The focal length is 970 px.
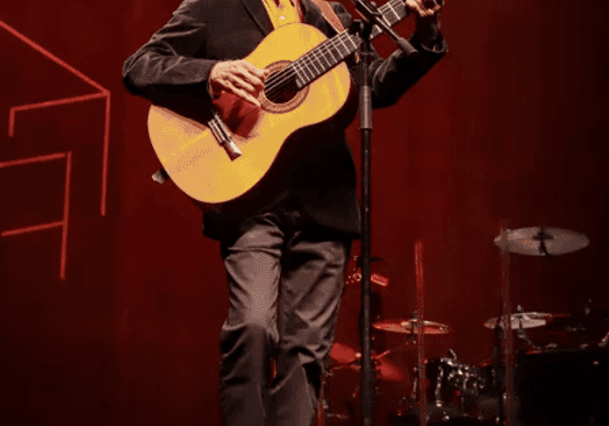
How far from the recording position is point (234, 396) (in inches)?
90.7

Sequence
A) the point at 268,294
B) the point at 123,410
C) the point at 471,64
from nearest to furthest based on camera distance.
the point at 268,294 < the point at 123,410 < the point at 471,64

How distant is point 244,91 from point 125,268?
246cm

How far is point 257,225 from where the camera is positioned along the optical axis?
242cm

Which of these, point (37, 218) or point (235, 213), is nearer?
point (235, 213)

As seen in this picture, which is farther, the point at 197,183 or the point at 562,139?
the point at 562,139

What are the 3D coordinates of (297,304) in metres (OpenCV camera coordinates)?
(-0.02, 0.23, 2.45)

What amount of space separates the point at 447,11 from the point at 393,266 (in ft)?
4.95

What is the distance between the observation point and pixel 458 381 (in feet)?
14.7

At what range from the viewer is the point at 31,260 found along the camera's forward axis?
452 centimetres

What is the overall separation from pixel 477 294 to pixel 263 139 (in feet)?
9.58

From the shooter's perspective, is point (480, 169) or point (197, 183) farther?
point (480, 169)

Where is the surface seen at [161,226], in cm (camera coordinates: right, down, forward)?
(-70, 7, 473)

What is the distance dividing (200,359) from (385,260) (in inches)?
40.9

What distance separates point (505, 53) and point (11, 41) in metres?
2.61

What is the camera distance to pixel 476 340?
15.9ft

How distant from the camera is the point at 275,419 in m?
2.34

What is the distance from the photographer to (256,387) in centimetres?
231

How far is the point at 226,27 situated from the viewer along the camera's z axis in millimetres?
2602

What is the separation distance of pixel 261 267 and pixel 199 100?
451 millimetres

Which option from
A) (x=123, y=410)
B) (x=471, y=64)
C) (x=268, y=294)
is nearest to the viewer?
(x=268, y=294)

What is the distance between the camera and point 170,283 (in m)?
4.70

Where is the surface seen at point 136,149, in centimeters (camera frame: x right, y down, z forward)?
(-82, -31, 475)
